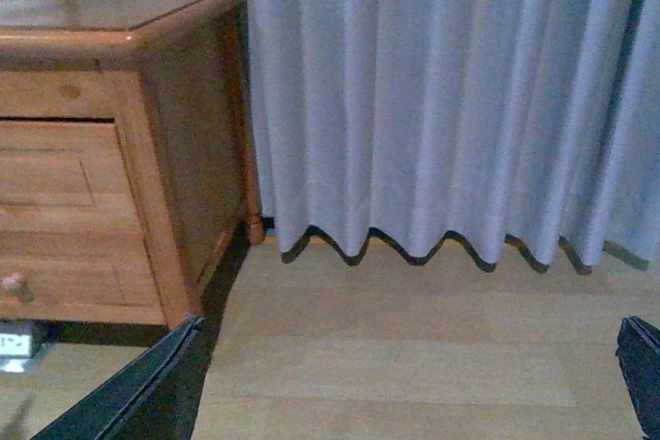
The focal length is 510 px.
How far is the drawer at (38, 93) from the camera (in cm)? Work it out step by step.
Actual size ≈ 5.1 cm
Edges: (38, 71), (38, 117)
Size in the image = 117 − 71 = 46 px
Depth = focal length × actual size / size in the image = 510 × 5.1 / 46 = 56.5 cm
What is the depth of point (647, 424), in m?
0.093
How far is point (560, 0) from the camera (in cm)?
78.2
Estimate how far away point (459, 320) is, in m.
0.892
